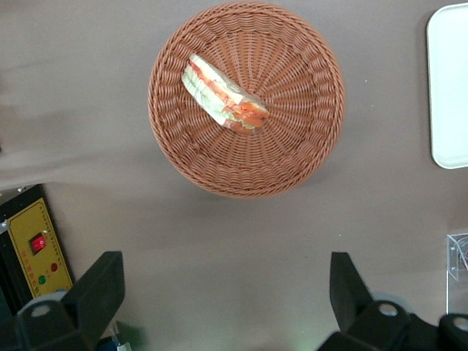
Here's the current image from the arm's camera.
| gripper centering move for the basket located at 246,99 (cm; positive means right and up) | +0.2, +6.0 |
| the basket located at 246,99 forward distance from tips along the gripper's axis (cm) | 31.6 |
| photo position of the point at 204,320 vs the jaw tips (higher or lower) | lower |
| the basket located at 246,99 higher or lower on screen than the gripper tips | higher |
